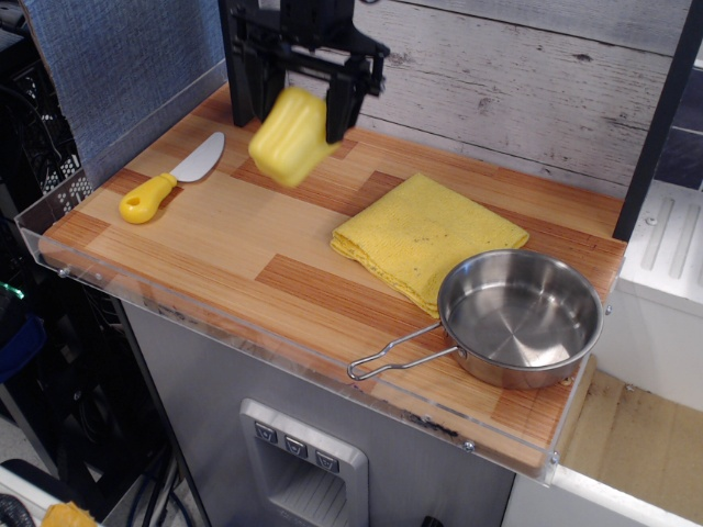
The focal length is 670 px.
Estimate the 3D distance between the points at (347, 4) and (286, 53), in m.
0.048
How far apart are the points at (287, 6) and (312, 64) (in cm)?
3.8
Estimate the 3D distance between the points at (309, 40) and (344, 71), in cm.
2.7
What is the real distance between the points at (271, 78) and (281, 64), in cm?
1.7
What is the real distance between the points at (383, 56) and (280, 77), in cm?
8.6
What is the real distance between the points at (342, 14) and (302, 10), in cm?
3.2
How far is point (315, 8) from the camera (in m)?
0.379
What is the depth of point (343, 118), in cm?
41.5
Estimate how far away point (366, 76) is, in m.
0.404
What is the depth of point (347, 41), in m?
0.396
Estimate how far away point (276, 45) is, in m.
0.422
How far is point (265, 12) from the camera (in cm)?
41.4
